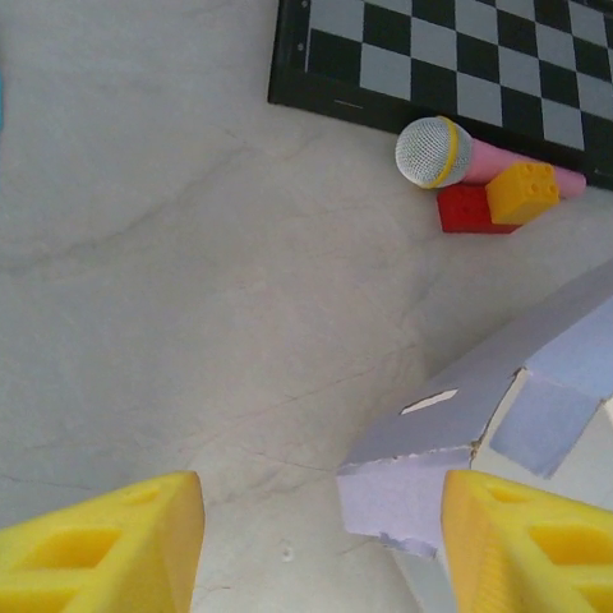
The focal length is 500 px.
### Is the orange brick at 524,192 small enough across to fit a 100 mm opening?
yep

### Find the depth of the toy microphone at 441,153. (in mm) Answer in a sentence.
It's roughly 355 mm from the lens.

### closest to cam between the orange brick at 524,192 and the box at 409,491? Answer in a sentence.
The box sits closer.

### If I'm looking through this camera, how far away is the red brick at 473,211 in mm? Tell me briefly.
383 mm, roughly.

